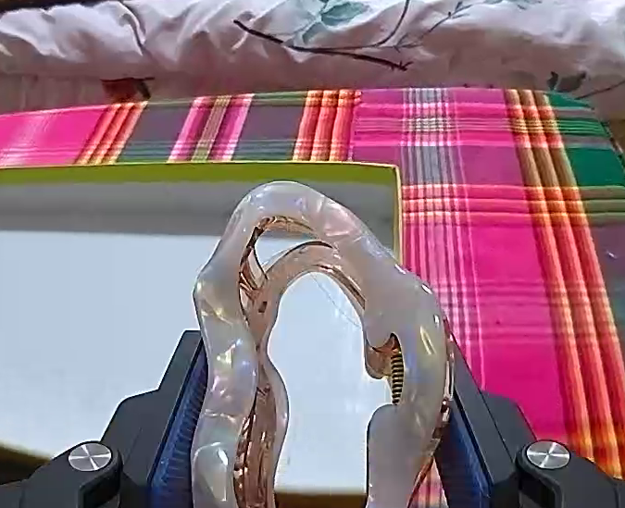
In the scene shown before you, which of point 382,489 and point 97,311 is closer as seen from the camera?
point 382,489

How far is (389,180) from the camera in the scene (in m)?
0.261

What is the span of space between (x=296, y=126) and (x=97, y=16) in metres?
0.430

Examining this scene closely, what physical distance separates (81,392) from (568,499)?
0.210 metres

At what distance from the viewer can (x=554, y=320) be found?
0.765 ft

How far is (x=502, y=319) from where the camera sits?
0.778ft

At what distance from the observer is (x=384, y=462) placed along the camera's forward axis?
3.73 inches

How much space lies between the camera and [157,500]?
7.3 centimetres

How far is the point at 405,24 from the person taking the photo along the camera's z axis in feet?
1.794

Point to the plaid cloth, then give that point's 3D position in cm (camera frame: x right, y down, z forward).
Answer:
[512,250], at (9.6, -0.1, 26.2)

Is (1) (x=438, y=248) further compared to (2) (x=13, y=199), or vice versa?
(2) (x=13, y=199)

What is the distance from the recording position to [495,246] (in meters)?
0.264

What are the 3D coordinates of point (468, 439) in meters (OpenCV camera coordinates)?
(0.024, 0.030, 0.084)

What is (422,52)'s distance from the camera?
0.552 meters

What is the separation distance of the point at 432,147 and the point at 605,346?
0.150 metres

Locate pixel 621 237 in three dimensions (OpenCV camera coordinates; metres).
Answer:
(0.156, -0.006, 0.258)

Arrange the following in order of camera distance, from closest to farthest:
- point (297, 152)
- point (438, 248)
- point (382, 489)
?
point (382, 489)
point (438, 248)
point (297, 152)

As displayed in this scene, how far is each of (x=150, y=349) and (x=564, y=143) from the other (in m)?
0.253
